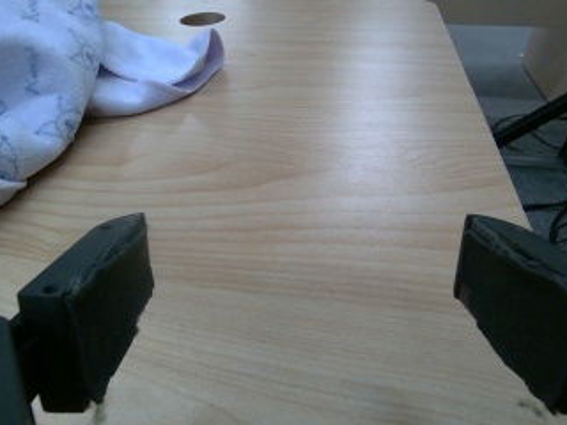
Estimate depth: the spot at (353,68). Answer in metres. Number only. 0.310
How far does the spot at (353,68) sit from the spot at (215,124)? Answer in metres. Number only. 0.132
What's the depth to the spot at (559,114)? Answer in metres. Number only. 1.176
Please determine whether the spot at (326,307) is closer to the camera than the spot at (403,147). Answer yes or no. yes
